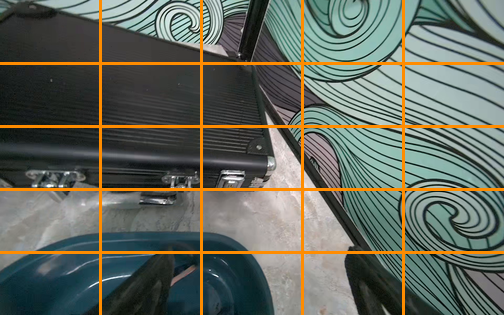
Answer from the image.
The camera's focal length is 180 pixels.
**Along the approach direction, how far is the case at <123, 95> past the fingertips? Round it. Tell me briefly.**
The case at <123, 95>: 0.13 metres.

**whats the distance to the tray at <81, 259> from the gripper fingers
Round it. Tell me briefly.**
Estimated at 0.14 metres.

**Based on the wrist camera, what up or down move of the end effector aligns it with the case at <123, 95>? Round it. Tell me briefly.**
That's 0.06 metres up, gripper frame.

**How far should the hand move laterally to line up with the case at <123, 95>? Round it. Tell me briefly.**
Looks like 0.14 metres left.

